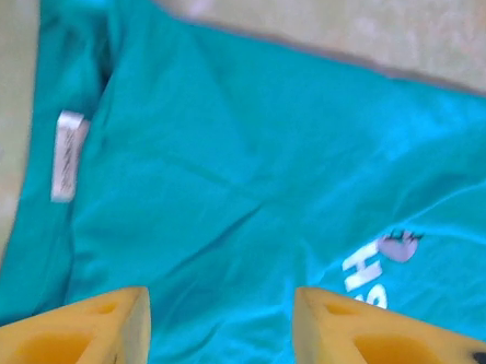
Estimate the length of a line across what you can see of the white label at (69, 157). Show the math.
Actual span ~ 4.6 cm
Opposite edges: (66, 202), (73, 112)
Span in pixels = sqrt((73 - 66)**2 + (202 - 112)**2) = 90 px
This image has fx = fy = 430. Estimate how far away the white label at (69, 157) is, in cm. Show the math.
Distance = focal length * actual span / span in pixels = 430 * 4.6 / 90 = 22.0 cm
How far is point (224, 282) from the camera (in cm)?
25.4
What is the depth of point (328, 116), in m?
0.276
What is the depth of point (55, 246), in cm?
21.7
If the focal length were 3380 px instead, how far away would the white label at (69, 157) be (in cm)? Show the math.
Distance = focal length * actual span / span in pixels = 3380 * 4.6 / 90 = 172.8 cm
